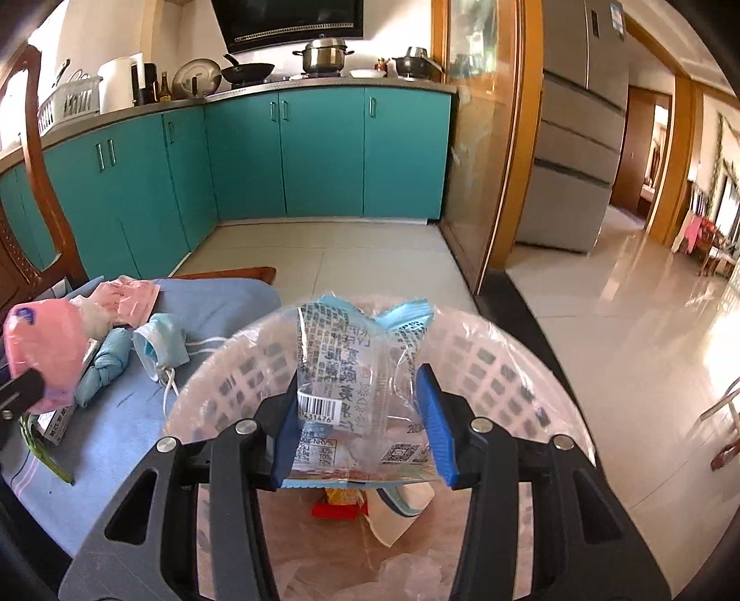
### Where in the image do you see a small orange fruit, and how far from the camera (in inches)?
I can't tell, because I don't see any small orange fruit.

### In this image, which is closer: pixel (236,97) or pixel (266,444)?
That would be pixel (266,444).

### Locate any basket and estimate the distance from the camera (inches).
(508,365), 8.2 in

